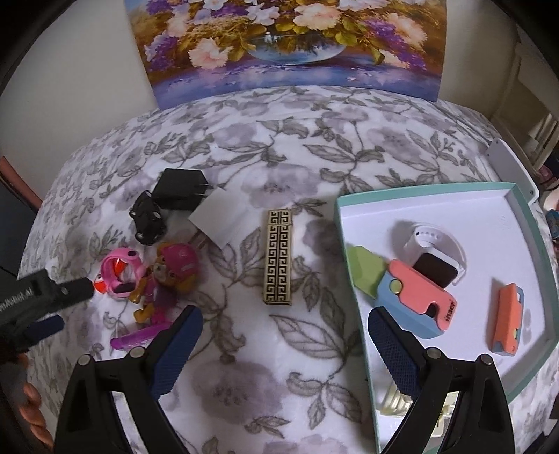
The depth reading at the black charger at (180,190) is 19.5 cm.
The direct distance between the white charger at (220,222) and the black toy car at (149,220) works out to 8.1 cm.
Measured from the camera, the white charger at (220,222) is 17.5 cm away.
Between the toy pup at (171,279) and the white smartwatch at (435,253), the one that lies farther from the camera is the toy pup.
